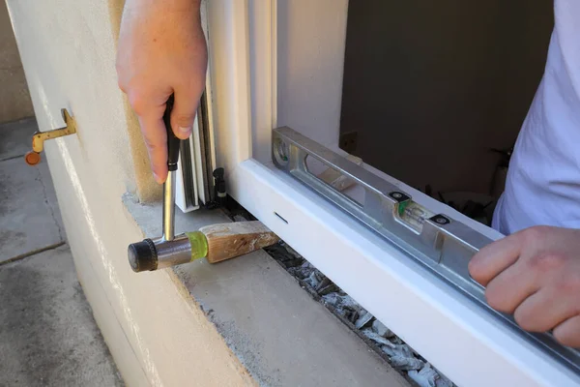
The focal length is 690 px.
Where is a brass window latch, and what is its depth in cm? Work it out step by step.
Position in the image: (49, 135)
Endpoints: (25, 160), (72, 117)
Size in the image = √((72 - 25)² + (160 - 117)²) = 64 px
Actual size ≈ 9.5 cm
Depth = focal length × actual size / size in the image = 690 × 9.5 / 64 = 102.4 cm
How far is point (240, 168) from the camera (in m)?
0.72
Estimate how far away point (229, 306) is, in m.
0.67
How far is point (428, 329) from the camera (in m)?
0.55
